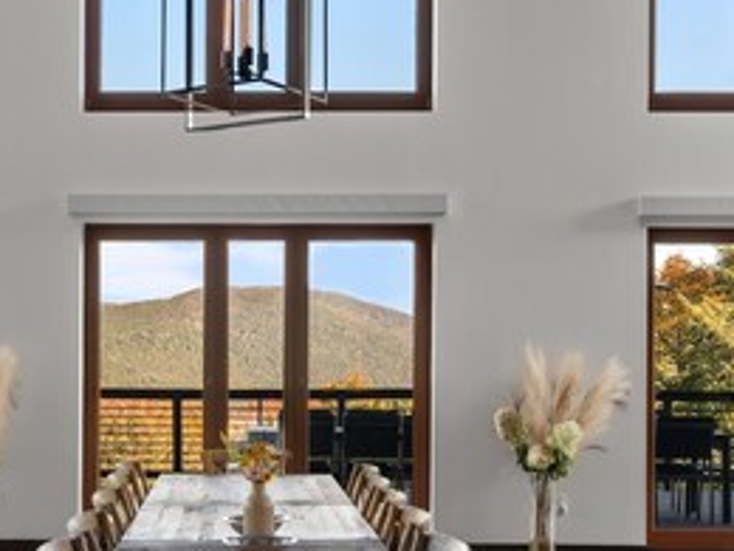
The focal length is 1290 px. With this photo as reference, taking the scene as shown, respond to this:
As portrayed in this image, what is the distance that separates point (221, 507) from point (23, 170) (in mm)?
4024

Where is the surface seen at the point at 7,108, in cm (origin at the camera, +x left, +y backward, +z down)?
(231, -815, -107)

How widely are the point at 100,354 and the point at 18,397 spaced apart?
0.60m

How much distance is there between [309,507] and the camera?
486cm

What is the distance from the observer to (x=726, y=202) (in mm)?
8368

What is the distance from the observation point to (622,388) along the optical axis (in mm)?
8126

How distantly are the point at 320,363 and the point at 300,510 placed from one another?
361 cm

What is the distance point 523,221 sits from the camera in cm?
838

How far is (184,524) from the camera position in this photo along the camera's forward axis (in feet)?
14.3

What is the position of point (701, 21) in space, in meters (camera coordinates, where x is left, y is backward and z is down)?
(-2.13, -8.65, -1.62)

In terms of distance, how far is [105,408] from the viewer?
27.1 feet

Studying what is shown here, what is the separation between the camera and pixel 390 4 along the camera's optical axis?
8511 millimetres

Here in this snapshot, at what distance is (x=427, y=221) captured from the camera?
8358 mm

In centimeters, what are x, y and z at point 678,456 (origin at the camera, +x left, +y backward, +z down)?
(-199, -847, 117)

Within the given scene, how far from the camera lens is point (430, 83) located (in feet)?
27.7

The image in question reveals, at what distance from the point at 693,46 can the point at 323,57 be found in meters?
2.43

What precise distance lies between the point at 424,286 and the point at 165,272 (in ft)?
5.55

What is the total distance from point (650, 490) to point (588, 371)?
866mm
